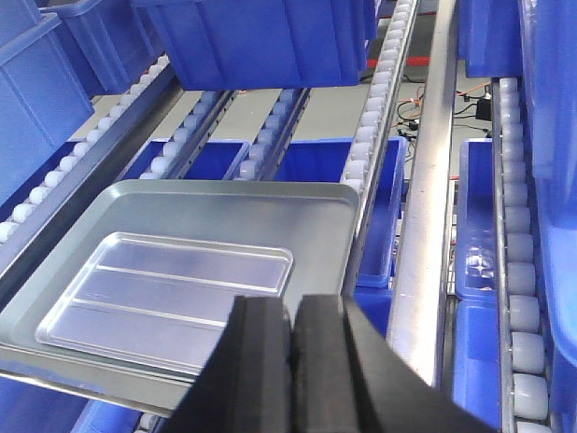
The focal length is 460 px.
the spot at column 225, row 266 distance from viewpoint (m): 0.49
estimated depth of the spot at column 8, row 115 (m): 0.62
deeper object, the spot at column 425, row 324 vs the spot at column 224, row 316: spot at column 224, row 316
more distant: the silver tray seen at column 167, row 288 or the spot at column 238, row 310: silver tray seen at column 167, row 288
the spot at column 85, row 53 range from camera (m): 0.74
